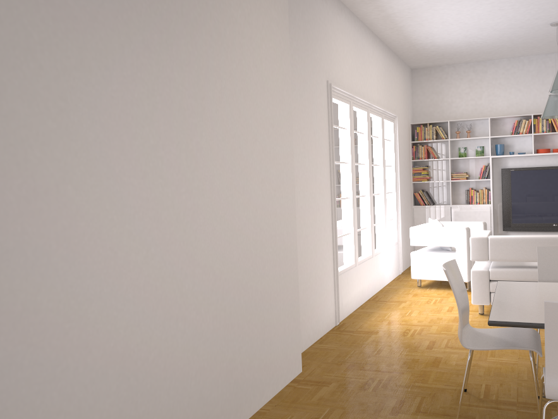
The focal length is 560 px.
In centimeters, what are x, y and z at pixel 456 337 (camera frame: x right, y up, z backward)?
(166, -119, -520)

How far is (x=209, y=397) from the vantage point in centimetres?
316

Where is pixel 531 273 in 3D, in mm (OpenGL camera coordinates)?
(2598, -653, -5690)

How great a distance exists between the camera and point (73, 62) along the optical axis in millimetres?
2258

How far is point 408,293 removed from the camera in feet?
23.8

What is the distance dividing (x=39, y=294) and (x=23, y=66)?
83 centimetres

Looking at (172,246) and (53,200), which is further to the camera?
(172,246)

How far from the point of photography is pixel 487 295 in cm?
587

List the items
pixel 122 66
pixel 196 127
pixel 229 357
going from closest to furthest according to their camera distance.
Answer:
pixel 122 66 < pixel 196 127 < pixel 229 357

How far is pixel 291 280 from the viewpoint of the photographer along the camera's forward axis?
14.0 feet

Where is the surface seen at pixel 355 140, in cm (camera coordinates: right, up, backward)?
(93, 85, -681)

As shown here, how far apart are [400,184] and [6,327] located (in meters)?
7.65

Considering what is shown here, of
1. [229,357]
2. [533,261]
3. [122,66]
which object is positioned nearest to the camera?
[122,66]

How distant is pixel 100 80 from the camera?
94.4 inches

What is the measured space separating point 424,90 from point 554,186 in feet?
9.09

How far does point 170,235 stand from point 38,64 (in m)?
1.06

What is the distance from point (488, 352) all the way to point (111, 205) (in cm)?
356

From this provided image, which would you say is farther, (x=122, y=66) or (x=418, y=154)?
(x=418, y=154)

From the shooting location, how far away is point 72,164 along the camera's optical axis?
2246 mm

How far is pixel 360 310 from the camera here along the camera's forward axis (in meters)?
6.45

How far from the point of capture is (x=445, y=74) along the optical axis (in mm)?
9923

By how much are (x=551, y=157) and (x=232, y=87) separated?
7.53 meters

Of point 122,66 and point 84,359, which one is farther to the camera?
point 122,66
